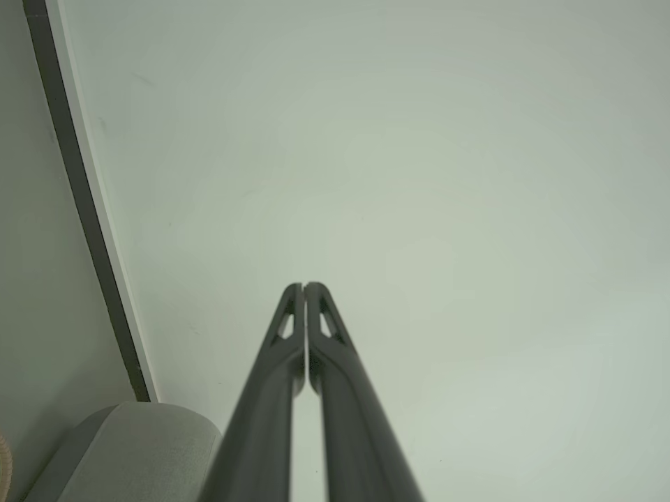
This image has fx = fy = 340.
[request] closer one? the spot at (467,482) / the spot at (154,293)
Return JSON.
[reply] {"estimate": "spot at (154,293)"}
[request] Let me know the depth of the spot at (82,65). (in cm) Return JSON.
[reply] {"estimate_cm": 56.8}
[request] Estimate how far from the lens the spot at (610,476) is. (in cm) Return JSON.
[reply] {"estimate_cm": 118.2}
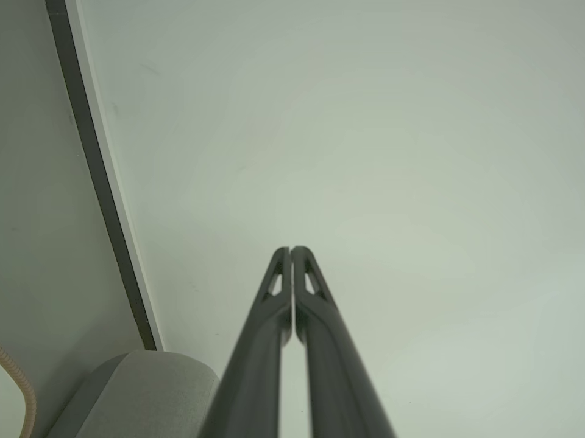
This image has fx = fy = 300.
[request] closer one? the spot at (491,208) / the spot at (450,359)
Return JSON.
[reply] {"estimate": "spot at (491,208)"}
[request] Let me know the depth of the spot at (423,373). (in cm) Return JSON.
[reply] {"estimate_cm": 99.4}
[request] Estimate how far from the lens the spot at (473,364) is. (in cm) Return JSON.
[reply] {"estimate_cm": 97.2}
